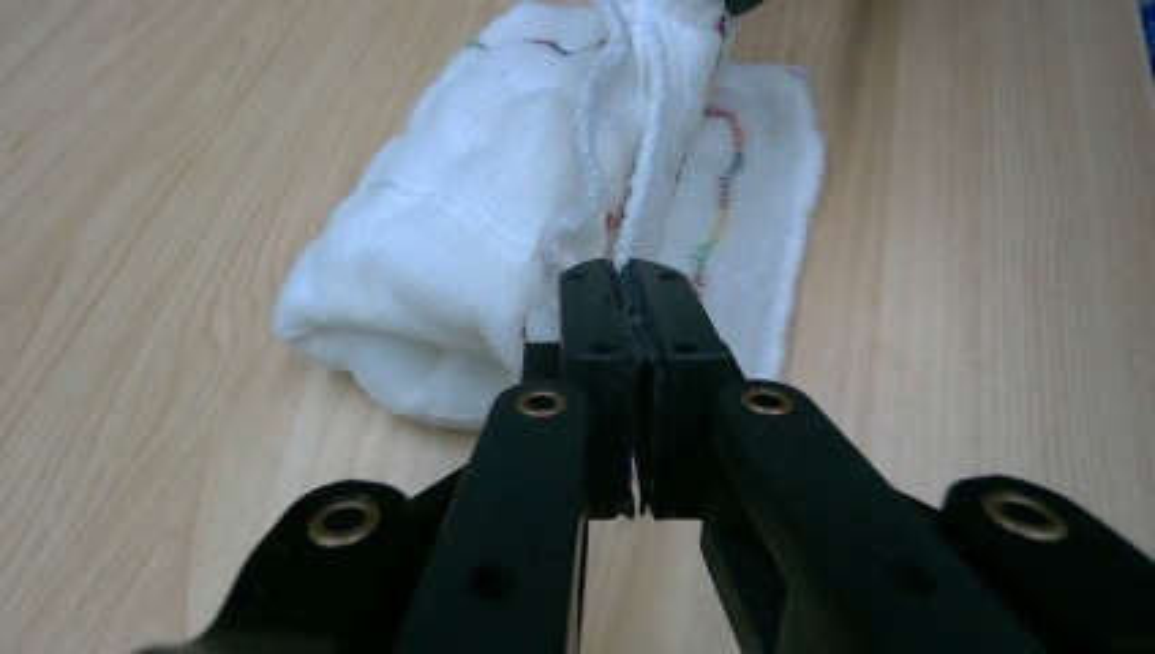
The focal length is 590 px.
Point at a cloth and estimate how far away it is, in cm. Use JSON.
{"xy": [595, 143], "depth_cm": 11.5}
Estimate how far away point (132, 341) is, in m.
0.192
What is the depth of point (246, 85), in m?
0.248
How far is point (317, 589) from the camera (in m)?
0.054
